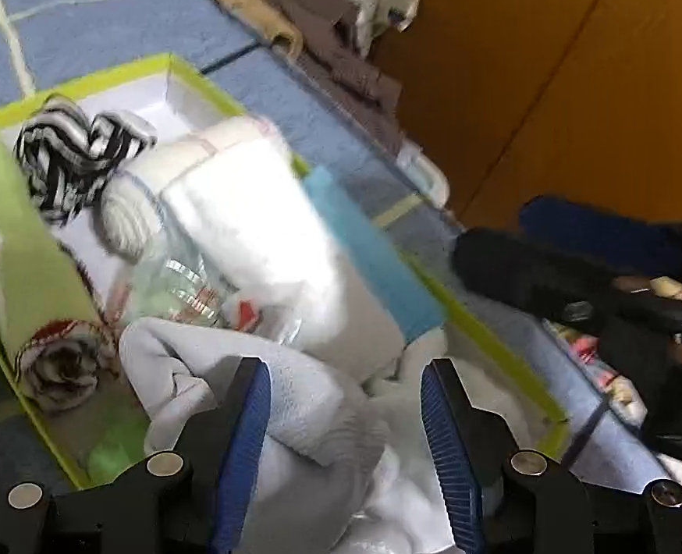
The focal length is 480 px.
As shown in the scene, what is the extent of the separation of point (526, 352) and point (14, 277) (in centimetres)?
22.8

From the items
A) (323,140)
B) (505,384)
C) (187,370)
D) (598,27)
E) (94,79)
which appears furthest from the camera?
(598,27)

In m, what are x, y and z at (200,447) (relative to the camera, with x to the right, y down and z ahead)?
(-0.027, 0.033, 0.086)

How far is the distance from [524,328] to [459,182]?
33.87 inches

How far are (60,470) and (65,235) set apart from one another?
0.106 m

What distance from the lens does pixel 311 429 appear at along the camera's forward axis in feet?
0.421

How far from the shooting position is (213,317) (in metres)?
0.159

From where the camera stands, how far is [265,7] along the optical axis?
0.510m

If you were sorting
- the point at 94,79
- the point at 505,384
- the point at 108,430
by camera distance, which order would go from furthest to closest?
the point at 94,79, the point at 505,384, the point at 108,430

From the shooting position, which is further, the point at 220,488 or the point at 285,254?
the point at 285,254

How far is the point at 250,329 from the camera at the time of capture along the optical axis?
151 millimetres

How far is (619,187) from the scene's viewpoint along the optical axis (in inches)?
30.96

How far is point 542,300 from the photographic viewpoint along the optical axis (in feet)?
0.348

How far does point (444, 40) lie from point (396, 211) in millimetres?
799

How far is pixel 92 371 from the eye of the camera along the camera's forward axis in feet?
0.474

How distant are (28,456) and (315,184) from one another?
158 millimetres

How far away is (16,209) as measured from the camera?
134 mm

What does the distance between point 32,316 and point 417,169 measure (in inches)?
31.06

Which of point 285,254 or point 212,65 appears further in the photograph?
point 212,65

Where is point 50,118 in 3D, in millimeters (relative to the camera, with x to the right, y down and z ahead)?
(-110, -58, 150)

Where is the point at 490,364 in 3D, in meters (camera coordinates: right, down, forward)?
(0.064, 0.038, 0.197)

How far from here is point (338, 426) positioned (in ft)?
0.429

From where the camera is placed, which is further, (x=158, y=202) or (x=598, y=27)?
(x=598, y=27)
